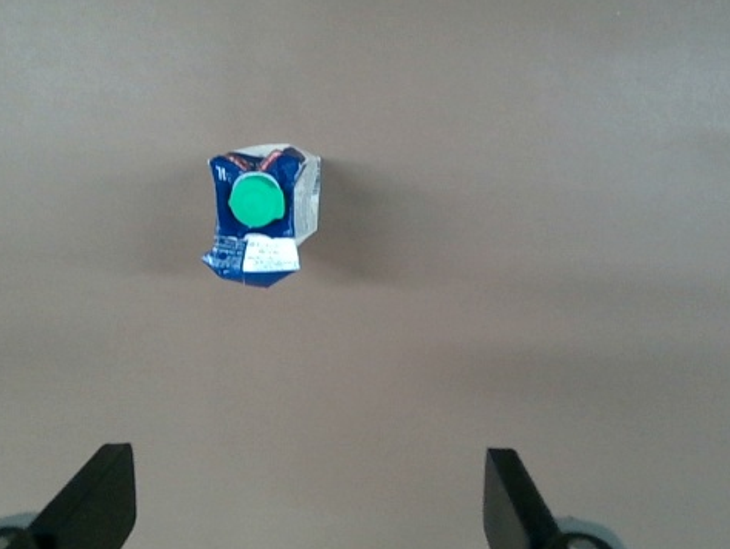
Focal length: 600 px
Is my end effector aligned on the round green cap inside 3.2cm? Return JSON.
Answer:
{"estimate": false}
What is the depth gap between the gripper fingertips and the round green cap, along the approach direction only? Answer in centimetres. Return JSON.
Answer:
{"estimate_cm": 22.2}
